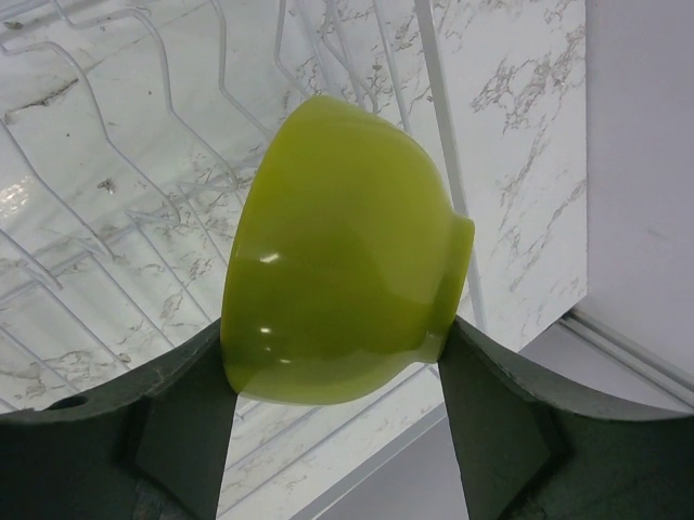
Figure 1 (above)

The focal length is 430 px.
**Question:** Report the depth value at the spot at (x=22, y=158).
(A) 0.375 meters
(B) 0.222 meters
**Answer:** B

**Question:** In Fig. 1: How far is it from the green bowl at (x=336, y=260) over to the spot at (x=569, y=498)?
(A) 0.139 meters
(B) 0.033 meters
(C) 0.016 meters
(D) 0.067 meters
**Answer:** D

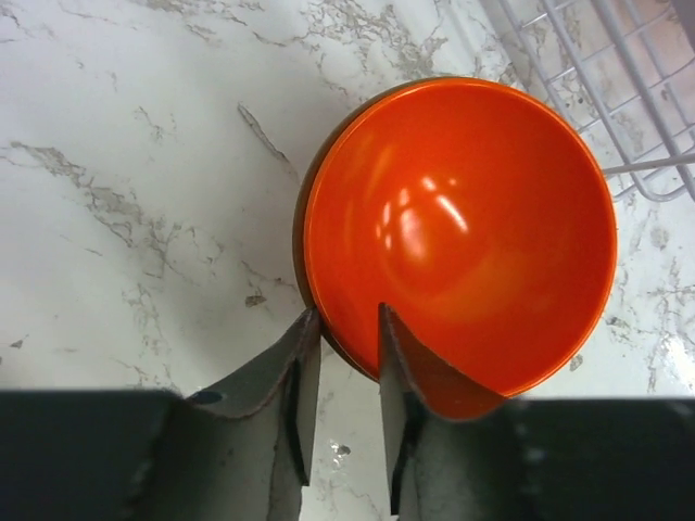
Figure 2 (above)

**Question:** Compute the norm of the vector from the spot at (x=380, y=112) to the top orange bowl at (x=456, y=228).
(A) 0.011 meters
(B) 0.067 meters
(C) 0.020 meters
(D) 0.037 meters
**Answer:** B

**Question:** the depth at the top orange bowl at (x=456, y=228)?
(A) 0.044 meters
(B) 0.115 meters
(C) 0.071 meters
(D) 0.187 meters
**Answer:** D

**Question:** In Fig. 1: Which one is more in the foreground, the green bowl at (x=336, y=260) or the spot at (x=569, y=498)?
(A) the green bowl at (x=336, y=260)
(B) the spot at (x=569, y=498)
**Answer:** B

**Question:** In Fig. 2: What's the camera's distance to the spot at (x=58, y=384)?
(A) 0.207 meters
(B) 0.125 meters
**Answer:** A

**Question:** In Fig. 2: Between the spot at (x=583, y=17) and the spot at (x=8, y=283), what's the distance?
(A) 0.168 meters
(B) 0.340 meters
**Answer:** B

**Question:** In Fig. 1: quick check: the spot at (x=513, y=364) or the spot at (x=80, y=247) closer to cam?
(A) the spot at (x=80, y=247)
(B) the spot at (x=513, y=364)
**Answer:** B

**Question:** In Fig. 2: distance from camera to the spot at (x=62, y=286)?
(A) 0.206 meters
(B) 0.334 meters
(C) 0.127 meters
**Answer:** A

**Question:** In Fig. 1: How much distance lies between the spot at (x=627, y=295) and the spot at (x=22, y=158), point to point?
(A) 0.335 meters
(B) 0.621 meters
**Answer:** B

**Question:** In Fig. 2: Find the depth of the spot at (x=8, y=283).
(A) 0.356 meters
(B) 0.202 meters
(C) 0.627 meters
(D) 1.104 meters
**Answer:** B

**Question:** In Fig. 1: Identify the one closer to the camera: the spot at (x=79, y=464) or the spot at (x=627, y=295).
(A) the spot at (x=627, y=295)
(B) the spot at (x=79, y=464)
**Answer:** B

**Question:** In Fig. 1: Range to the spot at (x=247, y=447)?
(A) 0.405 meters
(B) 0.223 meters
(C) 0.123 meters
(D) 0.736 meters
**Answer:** A

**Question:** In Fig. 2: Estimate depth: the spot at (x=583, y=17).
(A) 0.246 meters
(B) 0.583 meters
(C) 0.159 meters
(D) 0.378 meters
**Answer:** A

